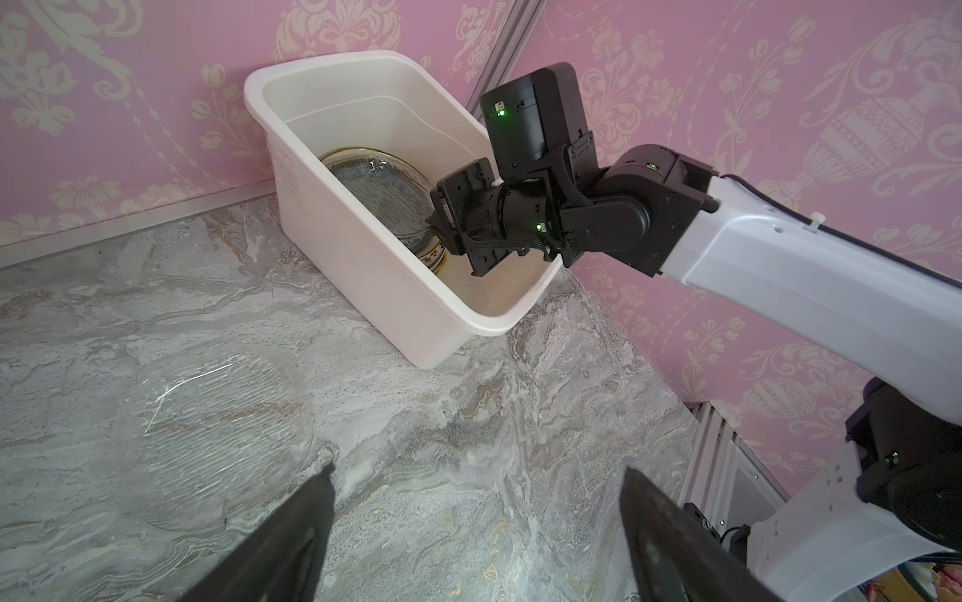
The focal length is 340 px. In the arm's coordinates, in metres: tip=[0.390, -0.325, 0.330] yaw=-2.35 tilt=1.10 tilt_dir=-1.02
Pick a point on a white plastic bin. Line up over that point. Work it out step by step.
White plastic bin: pixel (328, 103)
Spot straight below the gripper: (335, 523)
Offset right in the picture ≈ -0.107 m
Offset up in the picture ≈ 0.384 m
Picture right, in the arm's axes = (cos(yaw), sin(yaw)) = (cos(-2.35), sin(-2.35)) = (-0.703, -0.711)
Picture up, in the arm's axes = (-sin(yaw), cos(yaw)) = (0.711, -0.703)
Move = offset right · picture right + offset up · picture up = -0.107 · (-0.703, -0.711) + 0.384 · (0.711, -0.703) = (0.348, -0.194) m
New position = tip + move = (0.390, -0.325) + (0.348, -0.194) = (0.738, -0.519) m
Length of the move = √(0.348² + (-0.194)²) = 0.398 m
Lined up before the move (within 0.02 m)? 0.398 ≥ 0.02, so no
